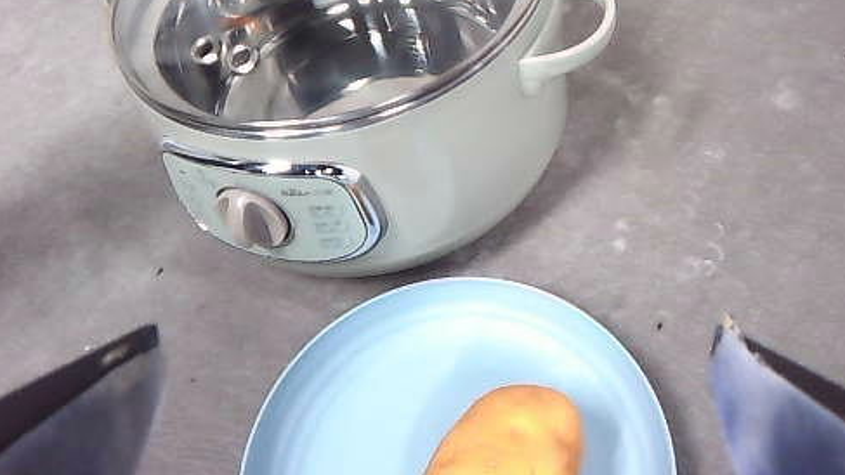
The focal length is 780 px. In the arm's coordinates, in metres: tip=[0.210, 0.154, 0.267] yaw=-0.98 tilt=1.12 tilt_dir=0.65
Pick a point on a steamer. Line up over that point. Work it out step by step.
Steamer: pixel (443, 163)
Where the gripper would land: below the picture
Offset right in the picture ≈ -0.015 m
Offset up in the picture ≈ 0.202 m
Picture right, in the arm's axes = (cos(yaw), sin(yaw)) = (cos(-0.98), sin(-0.98)) = (0.557, -0.830)
Picture up, in the arm's axes = (-sin(yaw), cos(yaw)) = (0.830, 0.557)
Move = offset right × picture right + offset up × picture up = -0.015 × (0.557, -0.830) + 0.202 × (0.830, 0.557) = (0.159, 0.125) m
Target = tip + move = (0.210, 0.154) + (0.159, 0.125) = (0.369, 0.279) m
Distance to move = √(0.159² + 0.125²) = 0.202 m
Already lined up (within 0.02 m)? 0.202 ≥ 0.02, so no
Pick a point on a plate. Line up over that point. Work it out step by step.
Plate: pixel (340, 441)
Where the gripper would land: below the picture
Offset right in the picture ≈ -0.078 m
Offset up in the picture ≈ 0.105 m
Picture right, in the arm's axes = (cos(yaw), sin(yaw)) = (cos(-0.98), sin(-0.98)) = (0.557, -0.830)
Picture up, in the arm's axes = (-sin(yaw), cos(yaw)) = (0.830, 0.557)
Move = offset right × picture right + offset up × picture up = -0.078 × (0.557, -0.830) + 0.105 × (0.830, 0.557) = (0.044, 0.123) m
Target = tip + move = (0.210, 0.154) + (0.044, 0.123) = (0.254, 0.277) m
Distance to move = √(0.044² + 0.123²) = 0.131 m
Already lined up (within 0.02 m)? 0.131 ≥ 0.02, so no
